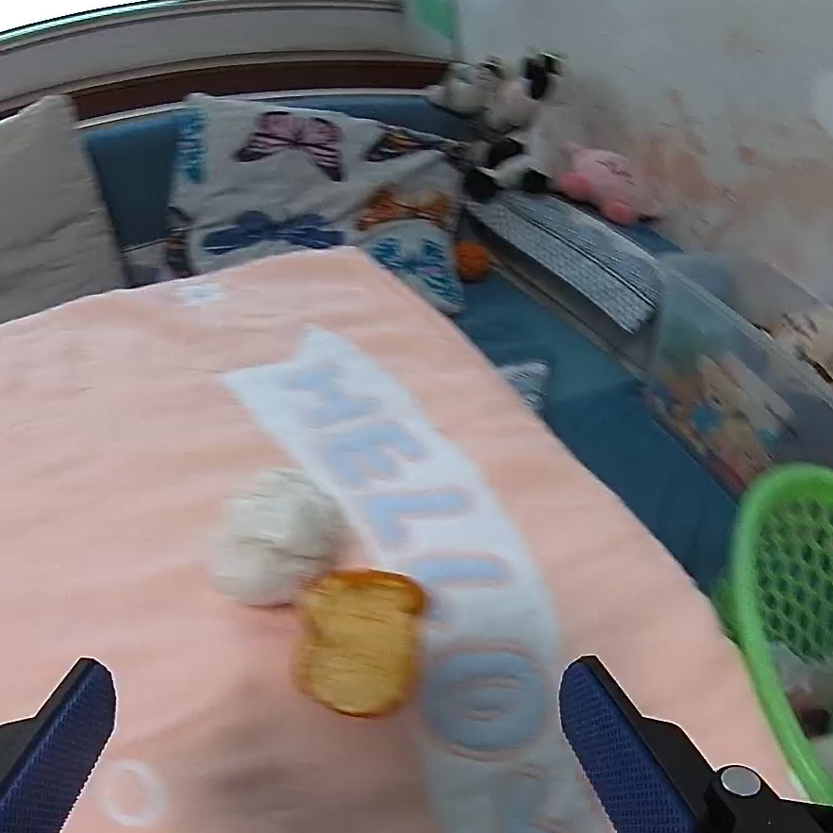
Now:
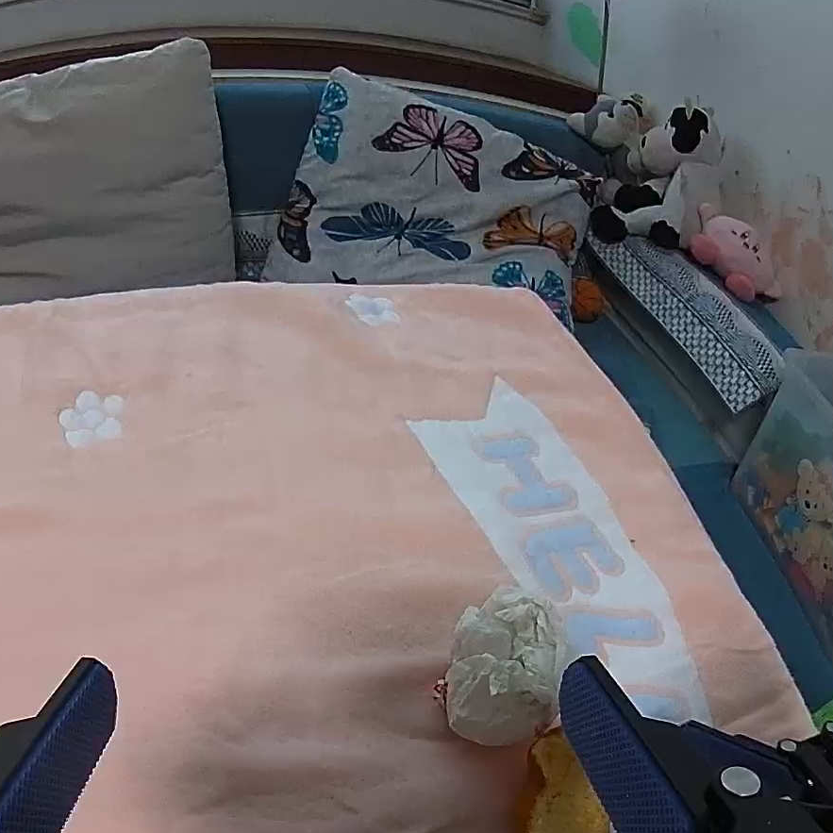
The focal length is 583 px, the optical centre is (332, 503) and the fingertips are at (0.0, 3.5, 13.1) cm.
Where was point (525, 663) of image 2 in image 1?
[268, 519]
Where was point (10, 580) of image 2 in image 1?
out of view
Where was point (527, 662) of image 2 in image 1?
[270, 518]
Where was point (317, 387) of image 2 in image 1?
[142, 362]
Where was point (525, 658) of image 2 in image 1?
[269, 515]
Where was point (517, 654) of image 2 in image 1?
[262, 514]
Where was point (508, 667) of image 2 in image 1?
[252, 524]
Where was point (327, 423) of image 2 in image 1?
[148, 388]
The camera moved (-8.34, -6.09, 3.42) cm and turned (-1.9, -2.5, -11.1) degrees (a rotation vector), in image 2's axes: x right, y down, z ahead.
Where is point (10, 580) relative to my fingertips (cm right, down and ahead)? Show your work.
Match in image 1: out of view, so can't triangulate
Depth by eye ≈ 23.7 cm
Right of the camera ≈ -14.8 cm
Down from the camera ≈ 3.6 cm
From the fingertips = (right, down, depth) - fingertips = (-14.8, 3.6, 23.7) - (0.0, 3.5, 13.1) = (-14.8, 0.1, 10.6) cm
Would the fingertips close on that exact spot? no
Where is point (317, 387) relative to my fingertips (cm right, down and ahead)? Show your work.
Match in image 1: (142, 362)
Lens distortion: too large to triangulate
Depth by eye ≈ 34.4 cm
Right of the camera = (x - centre x) * depth / focal length = (317 - 332) * 34.4 / 583 = -0.9 cm
Down from the camera = (y - centre y) * depth / focal length = (387 - 503) * 34.4 / 583 = -6.8 cm
From the fingertips = (right, down, depth) - fingertips = (-0.9, -6.8, 34.4) - (0.0, 3.5, 13.1) = (-0.9, -10.3, 21.3) cm
Would the fingertips close on that exact spot? no
